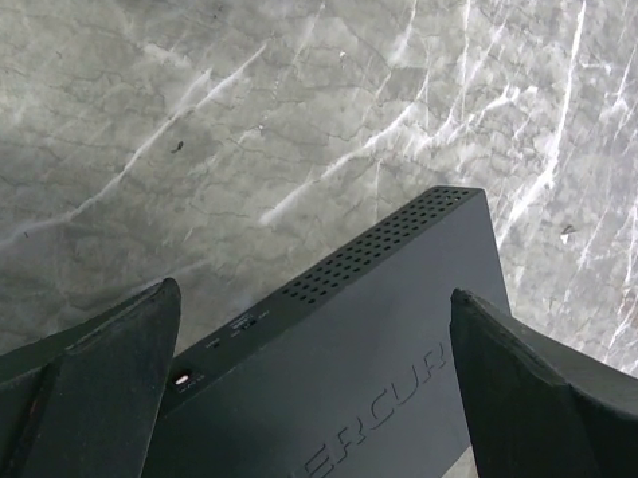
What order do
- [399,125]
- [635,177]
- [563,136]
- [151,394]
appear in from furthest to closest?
[635,177]
[563,136]
[399,125]
[151,394]

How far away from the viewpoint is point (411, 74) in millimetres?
208

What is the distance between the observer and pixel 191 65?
15.6cm

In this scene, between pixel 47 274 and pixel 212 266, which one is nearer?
pixel 47 274

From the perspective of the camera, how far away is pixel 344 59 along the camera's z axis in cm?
18.8

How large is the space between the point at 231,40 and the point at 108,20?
3.7 cm

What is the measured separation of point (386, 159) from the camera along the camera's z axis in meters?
0.205

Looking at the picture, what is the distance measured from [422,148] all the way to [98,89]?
0.126 m

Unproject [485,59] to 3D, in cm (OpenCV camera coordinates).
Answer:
(7.5, -8.1, 23.4)

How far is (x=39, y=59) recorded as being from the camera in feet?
0.435

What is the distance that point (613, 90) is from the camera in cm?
30.7

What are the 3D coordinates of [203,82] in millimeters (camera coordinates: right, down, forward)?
(-35, -47, 158)

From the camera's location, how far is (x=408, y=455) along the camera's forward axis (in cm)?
18.2

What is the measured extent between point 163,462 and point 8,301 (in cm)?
5.7

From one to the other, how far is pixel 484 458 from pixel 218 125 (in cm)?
11.8

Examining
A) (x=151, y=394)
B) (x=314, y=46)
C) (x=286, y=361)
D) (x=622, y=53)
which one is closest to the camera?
(x=151, y=394)

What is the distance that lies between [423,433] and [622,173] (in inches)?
9.35

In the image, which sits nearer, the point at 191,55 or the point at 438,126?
the point at 191,55

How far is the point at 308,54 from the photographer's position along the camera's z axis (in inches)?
7.04

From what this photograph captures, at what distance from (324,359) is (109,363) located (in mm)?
69

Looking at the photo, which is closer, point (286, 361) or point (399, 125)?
point (286, 361)

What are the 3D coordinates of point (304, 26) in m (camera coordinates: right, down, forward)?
(-0.005, -0.072, 0.176)

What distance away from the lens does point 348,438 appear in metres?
0.165
